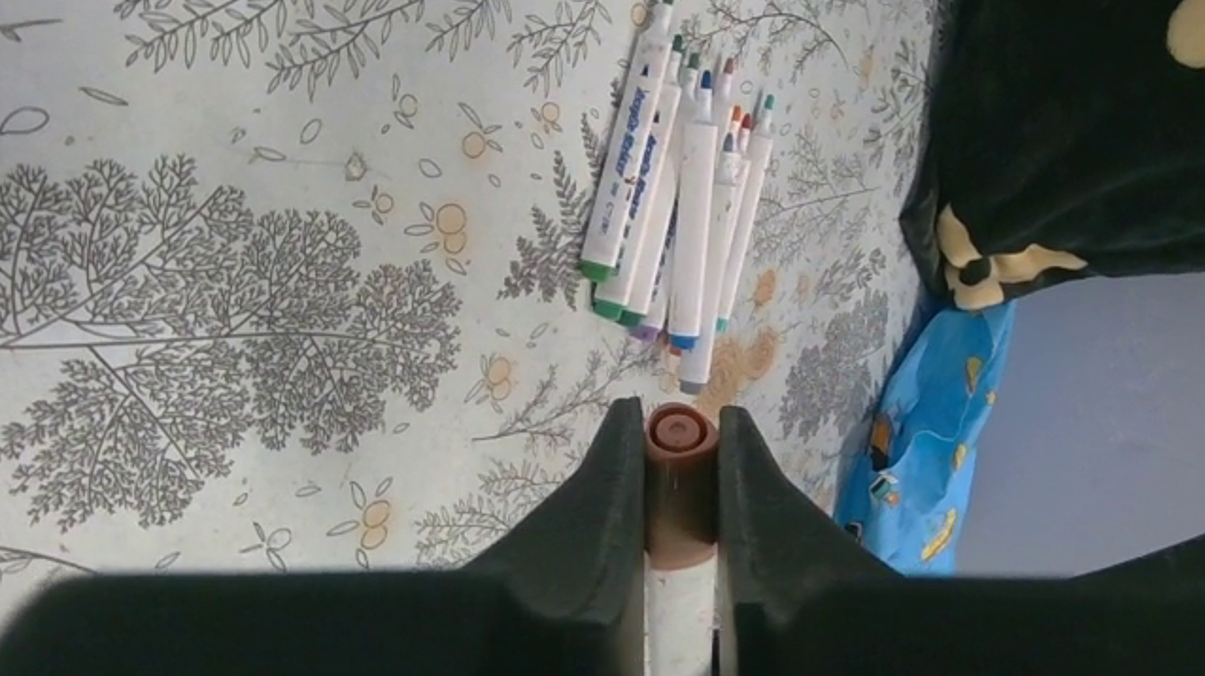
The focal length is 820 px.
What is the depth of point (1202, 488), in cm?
69.0
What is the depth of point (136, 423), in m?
0.190
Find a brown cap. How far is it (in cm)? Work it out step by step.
Location: (682, 437)
Endpoints: (680, 405), (680, 567)
Size in the image = 567 - 405 = 162 px
Real size ≈ 2.6 cm
Distance = focal length × real size / size in the image = 820 × 2.6 / 162 = 13.2 cm
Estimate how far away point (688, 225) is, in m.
0.325
